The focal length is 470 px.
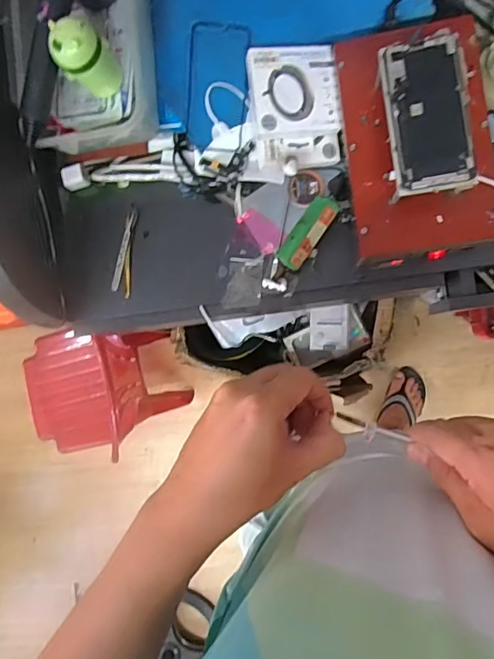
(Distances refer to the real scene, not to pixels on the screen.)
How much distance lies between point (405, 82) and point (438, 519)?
417mm

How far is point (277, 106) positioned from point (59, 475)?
135.4cm

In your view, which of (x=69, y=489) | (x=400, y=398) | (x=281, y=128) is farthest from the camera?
(x=69, y=489)

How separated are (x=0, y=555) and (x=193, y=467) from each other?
61.57 inches

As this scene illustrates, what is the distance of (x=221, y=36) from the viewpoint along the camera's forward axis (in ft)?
1.901

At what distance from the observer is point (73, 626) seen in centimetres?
33.3

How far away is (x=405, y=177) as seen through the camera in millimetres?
488

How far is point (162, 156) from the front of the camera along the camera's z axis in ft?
2.092

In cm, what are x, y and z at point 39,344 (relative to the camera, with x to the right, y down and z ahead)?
(-51.9, 3.7, 117.3)

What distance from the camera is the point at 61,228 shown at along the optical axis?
0.670 m

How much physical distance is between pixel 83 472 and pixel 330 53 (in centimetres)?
137.1

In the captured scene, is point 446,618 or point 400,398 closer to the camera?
point 446,618

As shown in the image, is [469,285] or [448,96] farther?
[469,285]

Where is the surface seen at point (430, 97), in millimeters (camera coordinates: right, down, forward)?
(193, -244, 494)

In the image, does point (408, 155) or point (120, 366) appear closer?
point (408, 155)

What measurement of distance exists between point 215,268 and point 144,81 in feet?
0.822

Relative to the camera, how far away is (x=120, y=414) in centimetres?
92.8

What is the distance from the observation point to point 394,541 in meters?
0.287

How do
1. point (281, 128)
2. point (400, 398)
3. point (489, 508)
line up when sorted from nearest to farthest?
point (489, 508)
point (281, 128)
point (400, 398)

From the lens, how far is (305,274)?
2.078ft

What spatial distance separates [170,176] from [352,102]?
0.245m

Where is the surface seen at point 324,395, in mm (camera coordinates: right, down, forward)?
(58, 49, 351)

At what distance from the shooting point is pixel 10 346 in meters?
1.493
